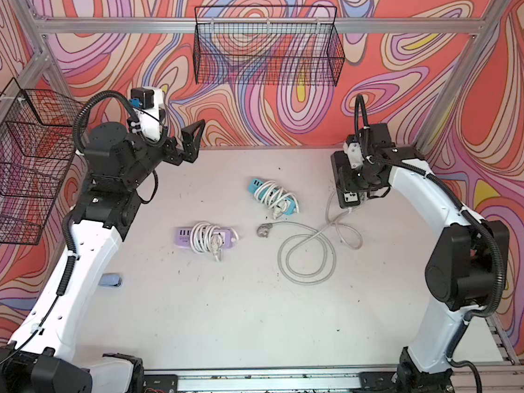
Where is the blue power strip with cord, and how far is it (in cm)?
(282, 203), 99.7 cm
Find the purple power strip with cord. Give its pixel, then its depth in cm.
(205, 238), 92.0 cm
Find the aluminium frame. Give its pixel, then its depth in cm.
(478, 25), 91.0 cm
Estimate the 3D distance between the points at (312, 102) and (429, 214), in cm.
65.0
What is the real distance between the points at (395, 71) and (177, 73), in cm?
66.8
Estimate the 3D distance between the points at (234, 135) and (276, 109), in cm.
17.9
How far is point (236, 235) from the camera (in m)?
0.920
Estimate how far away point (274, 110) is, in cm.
115.3
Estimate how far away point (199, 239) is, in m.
0.920
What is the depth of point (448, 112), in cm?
110.1
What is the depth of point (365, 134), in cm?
76.4
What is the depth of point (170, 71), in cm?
103.9
